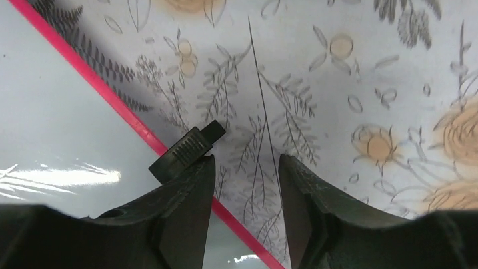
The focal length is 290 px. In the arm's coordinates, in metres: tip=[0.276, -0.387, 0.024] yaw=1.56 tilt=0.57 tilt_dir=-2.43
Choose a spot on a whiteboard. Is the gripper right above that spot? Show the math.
Whiteboard: at (26, 116)
Where the gripper would land: (253, 151)
Error right in the picture ≈ -0.138 m
Error up in the picture ≈ 0.011 m
Picture right, in the arm's axes = (cos(yaw), sin(yaw)) = (cos(1.56), sin(1.56)) = (0.011, 1.000)
Picture up, in the arm's axes = (-sin(yaw), cos(yaw)) = (-1.000, 0.011)
Move = error right · picture right + error up · picture up = -0.138 · (0.011, 1.000) + 0.011 · (-1.000, 0.011) = (-0.013, -0.138) m
Target = tip + move = (0.276, -0.387) + (-0.013, -0.138) = (0.263, -0.525) m
Distance to move = √((-0.013)² + (-0.138)²) = 0.139 m
Lined up (within 0.02 m)? 0.139 ≥ 0.02, so no
